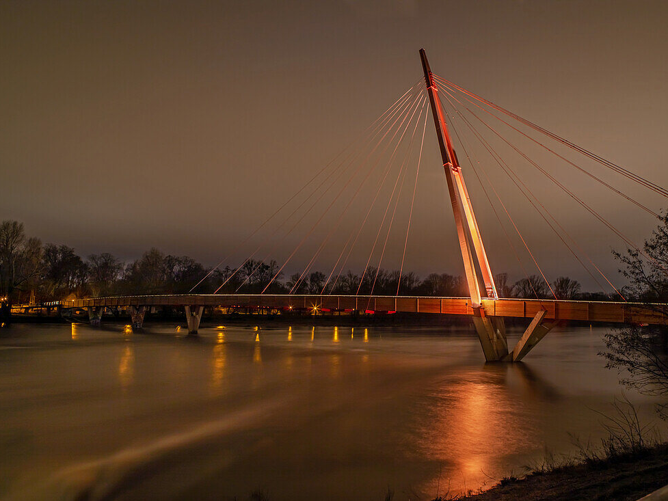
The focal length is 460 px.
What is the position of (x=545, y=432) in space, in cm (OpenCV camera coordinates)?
(766, 660, 1629)

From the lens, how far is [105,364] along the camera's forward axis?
3544cm

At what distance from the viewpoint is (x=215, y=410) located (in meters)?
20.5

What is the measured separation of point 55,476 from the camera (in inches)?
492

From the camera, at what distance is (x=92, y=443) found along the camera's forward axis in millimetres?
15458

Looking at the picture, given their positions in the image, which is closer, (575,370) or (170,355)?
(575,370)

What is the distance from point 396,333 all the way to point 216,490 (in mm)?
70269

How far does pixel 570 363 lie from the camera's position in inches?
1467

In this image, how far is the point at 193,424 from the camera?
18019 mm

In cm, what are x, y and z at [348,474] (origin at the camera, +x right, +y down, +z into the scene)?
(39, 602, 1221)

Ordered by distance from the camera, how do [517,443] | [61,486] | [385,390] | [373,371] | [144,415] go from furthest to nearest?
[373,371] > [385,390] > [144,415] > [517,443] > [61,486]

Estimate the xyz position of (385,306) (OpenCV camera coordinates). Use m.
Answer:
(4.60, 5.02, 40.54)

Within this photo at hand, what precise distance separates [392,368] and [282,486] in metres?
22.7

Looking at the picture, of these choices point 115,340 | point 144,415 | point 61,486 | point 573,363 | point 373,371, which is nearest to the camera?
point 61,486

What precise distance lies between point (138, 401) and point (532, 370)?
25515 mm

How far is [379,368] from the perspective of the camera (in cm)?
3335

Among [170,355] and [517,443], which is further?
[170,355]

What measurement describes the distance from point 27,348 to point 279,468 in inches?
1693

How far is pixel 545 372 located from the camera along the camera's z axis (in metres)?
31.4

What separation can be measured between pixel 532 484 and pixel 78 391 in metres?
23.3

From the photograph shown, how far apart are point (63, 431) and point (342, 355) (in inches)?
1091

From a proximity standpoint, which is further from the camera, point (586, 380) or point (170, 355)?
point (170, 355)

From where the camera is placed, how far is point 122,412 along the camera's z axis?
20.0 meters
